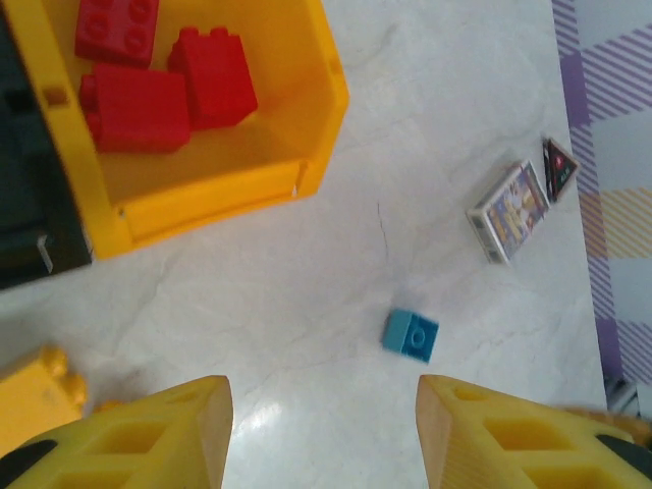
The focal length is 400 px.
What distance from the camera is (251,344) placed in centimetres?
24.5

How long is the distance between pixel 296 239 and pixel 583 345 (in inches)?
15.59

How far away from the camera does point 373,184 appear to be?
0.29 meters

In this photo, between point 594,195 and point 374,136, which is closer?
point 374,136

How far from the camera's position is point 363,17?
0.29m

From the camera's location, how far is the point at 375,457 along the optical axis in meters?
0.30

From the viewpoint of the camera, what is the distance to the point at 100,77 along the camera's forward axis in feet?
0.56

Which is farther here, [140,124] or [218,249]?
[218,249]

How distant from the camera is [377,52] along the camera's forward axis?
0.973 feet

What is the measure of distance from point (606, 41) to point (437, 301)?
39.0 cm

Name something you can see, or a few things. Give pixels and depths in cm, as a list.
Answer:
- black bin [24, 204]: 14.1 cm
- yellow bin [219, 188]: 19.0 cm

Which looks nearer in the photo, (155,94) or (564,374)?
(155,94)

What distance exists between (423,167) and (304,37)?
167mm

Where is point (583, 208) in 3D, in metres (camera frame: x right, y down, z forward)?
(0.350, -0.050, 0.526)

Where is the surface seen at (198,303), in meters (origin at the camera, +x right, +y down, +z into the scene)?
(-0.070, 0.033, 0.228)

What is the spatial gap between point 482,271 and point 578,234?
7.00 inches

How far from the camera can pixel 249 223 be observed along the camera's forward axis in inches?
9.60

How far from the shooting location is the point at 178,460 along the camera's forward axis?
61 millimetres
